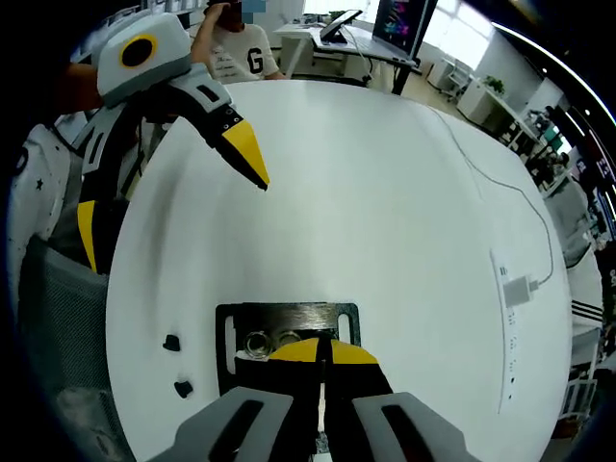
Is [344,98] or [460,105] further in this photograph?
[460,105]

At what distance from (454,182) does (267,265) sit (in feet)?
1.121

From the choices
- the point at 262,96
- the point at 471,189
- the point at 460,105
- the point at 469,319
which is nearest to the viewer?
the point at 469,319

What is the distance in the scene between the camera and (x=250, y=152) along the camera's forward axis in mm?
118

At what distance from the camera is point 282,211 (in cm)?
22.9

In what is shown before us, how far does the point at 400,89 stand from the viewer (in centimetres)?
51.5

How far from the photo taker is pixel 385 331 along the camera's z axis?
0.618 ft

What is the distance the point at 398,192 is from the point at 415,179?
0.049 meters

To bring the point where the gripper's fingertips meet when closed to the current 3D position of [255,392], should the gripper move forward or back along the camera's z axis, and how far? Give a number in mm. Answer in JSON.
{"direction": "back", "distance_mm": 71}

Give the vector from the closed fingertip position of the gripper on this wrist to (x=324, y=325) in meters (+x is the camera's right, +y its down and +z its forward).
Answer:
(0.002, -0.001, 0.019)

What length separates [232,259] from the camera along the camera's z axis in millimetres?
200

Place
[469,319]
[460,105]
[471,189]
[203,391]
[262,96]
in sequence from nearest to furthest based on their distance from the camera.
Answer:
1. [203,391]
2. [469,319]
3. [471,189]
4. [262,96]
5. [460,105]

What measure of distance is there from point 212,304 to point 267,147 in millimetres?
223

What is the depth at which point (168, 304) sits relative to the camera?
6.72 inches

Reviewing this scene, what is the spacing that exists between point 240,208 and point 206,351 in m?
0.162

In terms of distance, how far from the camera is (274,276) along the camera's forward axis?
0.653 feet

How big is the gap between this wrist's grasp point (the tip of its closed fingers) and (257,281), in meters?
0.097

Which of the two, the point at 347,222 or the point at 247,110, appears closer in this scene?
the point at 347,222

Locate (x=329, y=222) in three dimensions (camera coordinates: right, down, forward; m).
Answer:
(0.015, -0.024, 0.230)

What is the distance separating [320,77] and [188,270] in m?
2.730

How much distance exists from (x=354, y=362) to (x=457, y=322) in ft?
0.666

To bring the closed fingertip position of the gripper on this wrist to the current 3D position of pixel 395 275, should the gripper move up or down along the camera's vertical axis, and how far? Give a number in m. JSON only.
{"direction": "up", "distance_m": 0.027}

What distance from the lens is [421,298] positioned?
0.206m

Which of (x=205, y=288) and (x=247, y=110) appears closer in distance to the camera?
(x=205, y=288)

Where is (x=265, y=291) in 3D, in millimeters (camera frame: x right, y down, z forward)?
(-50, 46, 192)

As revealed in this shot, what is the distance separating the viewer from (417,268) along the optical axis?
0.221m

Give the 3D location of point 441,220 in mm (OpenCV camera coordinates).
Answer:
(181, -34, 255)
